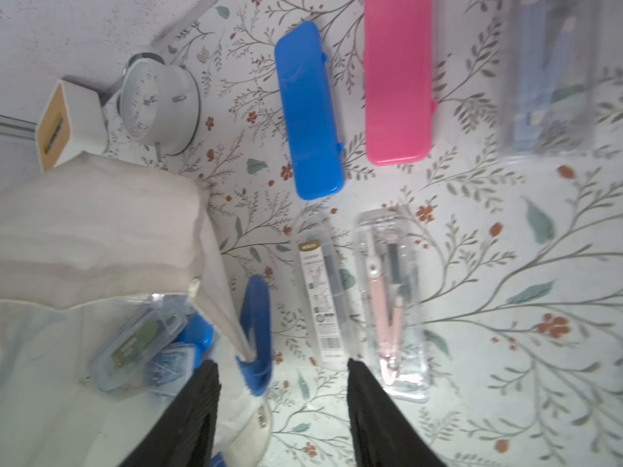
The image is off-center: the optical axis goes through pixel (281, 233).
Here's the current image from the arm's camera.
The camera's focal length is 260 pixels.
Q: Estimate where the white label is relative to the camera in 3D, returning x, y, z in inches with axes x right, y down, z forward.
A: 1.1, 0.8, 10.2
